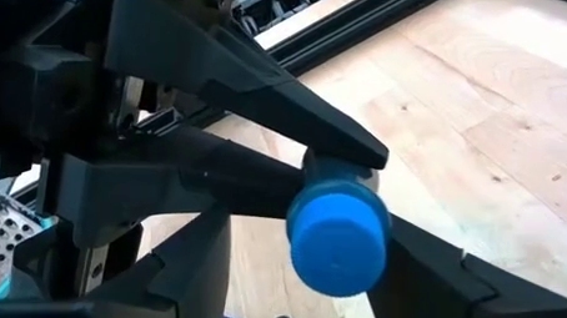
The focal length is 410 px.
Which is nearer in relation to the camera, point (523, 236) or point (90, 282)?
point (90, 282)

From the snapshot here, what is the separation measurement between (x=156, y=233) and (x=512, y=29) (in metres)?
0.39

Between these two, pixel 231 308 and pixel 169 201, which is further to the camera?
pixel 231 308

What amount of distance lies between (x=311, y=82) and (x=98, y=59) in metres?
0.37

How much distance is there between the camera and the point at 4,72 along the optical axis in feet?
0.31

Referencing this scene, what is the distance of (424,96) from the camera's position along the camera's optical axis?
1.206 feet

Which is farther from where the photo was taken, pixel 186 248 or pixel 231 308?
pixel 231 308

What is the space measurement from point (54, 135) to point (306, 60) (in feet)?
1.33

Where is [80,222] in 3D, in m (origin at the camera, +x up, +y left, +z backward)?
(-0.018, 0.058, -0.110)

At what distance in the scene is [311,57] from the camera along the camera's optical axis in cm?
48.2

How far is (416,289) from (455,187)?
231mm

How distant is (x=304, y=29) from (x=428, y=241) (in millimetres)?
478

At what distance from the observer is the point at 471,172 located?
29.0 centimetres

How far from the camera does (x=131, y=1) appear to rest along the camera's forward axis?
0.300 feet

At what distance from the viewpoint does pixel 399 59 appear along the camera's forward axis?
1.394ft

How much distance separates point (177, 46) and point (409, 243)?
7.1 centimetres

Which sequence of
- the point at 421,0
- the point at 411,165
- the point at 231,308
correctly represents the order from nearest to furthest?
the point at 231,308, the point at 411,165, the point at 421,0

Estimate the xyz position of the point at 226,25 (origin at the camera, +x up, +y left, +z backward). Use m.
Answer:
(0.043, 0.018, -0.127)

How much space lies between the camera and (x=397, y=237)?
8.4cm

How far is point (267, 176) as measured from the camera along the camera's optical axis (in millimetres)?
119

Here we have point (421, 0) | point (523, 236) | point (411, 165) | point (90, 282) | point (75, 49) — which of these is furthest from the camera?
point (421, 0)

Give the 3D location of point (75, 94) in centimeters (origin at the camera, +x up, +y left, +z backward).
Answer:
(1.7, 5.5, -10.1)

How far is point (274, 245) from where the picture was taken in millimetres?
316
